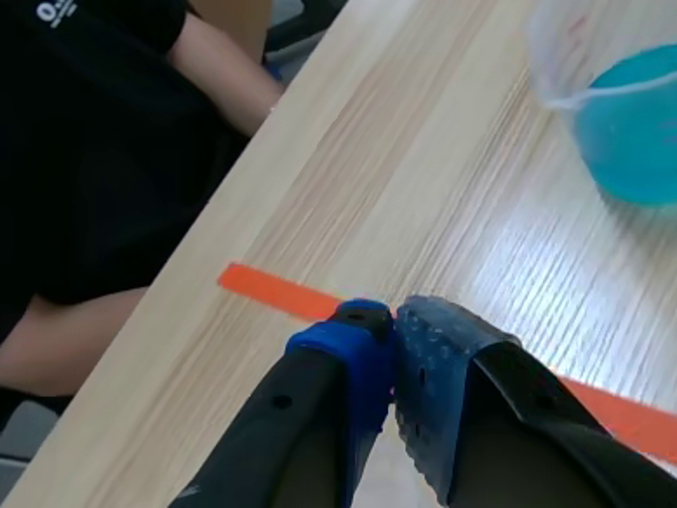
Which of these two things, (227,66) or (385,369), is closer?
(385,369)

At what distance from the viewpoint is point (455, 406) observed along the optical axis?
0.096 metres

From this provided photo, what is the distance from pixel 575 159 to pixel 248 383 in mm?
221

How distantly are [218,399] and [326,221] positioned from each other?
131 mm

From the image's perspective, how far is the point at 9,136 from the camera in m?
0.577

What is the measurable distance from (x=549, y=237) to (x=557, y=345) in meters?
0.063

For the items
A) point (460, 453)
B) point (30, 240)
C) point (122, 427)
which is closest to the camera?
point (460, 453)

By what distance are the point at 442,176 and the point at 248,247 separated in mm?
142

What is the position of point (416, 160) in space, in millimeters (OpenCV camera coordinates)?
(49, -58, 433)

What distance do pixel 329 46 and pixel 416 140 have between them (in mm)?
161

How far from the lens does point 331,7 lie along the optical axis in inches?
77.35

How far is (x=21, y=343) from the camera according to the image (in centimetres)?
56.7

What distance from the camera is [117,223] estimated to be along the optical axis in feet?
2.045

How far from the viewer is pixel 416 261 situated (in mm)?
385

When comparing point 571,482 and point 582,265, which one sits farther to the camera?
point 582,265

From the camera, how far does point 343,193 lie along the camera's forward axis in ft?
1.477

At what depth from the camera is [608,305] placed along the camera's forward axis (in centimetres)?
31.2

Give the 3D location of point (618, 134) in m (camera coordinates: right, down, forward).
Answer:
(0.117, -0.050, 0.289)

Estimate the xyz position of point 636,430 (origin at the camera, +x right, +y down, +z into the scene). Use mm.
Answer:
(122, 72, 274)

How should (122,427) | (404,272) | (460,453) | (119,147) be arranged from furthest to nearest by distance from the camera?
(119,147) → (122,427) → (404,272) → (460,453)

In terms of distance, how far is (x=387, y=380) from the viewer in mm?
113

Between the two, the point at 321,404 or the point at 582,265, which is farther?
the point at 582,265

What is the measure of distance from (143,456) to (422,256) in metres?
0.205
